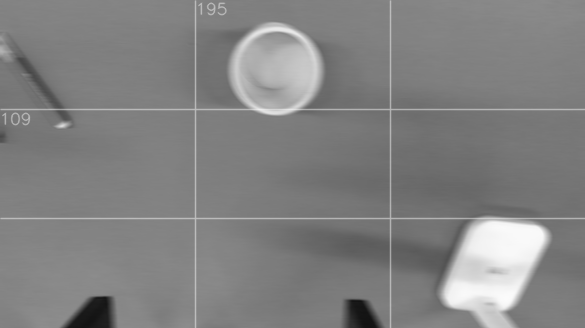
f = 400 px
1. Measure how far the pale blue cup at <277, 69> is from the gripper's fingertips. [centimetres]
37.2 cm
